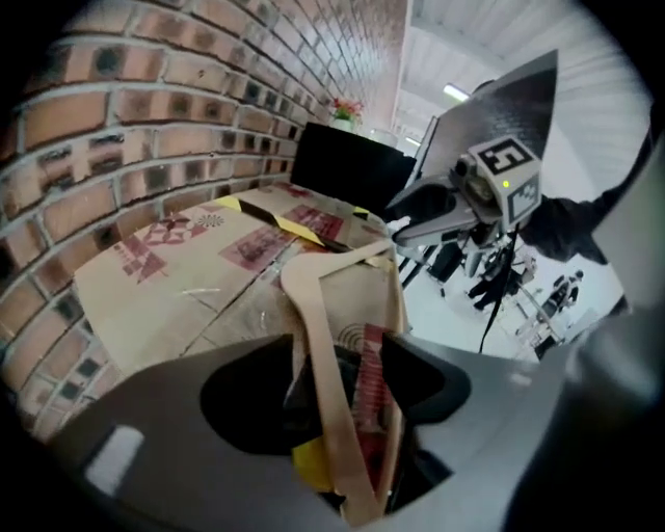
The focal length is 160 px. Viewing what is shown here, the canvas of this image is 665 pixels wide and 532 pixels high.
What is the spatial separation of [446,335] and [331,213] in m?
1.729

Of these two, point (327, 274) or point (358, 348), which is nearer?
point (358, 348)

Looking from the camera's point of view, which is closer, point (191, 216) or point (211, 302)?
point (211, 302)

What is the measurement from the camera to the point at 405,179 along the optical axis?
450 mm

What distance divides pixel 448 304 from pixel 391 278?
2.134 m

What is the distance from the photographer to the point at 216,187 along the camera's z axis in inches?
11.08

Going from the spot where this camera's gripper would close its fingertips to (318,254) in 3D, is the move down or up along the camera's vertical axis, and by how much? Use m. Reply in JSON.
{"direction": "up", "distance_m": 0.065}

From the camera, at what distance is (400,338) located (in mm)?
76

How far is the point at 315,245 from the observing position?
26.3 centimetres

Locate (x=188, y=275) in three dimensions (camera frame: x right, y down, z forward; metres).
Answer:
(-0.150, 0.015, 0.127)

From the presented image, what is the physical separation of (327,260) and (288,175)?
469mm

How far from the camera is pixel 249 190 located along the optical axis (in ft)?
1.163

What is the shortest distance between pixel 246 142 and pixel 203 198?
166 millimetres

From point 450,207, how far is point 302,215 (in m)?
0.283

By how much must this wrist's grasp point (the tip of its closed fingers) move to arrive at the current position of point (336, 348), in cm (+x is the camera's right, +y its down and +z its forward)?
(-0.6, 2.7, 2.4)

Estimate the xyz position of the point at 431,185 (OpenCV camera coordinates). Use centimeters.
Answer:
(13.2, -10.3, 18.0)

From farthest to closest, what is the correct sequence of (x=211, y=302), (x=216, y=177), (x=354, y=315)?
1. (x=216, y=177)
2. (x=354, y=315)
3. (x=211, y=302)

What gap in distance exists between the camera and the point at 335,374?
110mm

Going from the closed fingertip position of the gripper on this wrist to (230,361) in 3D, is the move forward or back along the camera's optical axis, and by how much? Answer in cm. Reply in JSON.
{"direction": "back", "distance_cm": 6.1}

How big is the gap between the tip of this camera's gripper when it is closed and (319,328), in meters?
0.039

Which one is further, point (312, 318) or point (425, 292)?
point (425, 292)

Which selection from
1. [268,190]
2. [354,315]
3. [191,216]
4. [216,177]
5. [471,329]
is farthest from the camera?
[471,329]

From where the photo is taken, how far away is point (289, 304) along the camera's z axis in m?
0.155

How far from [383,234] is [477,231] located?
0.944 ft

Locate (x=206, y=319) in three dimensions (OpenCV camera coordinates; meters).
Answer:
(-0.108, 0.049, 0.106)

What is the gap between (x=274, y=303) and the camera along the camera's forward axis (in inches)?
5.85

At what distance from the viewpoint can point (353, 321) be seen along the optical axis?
0.166m
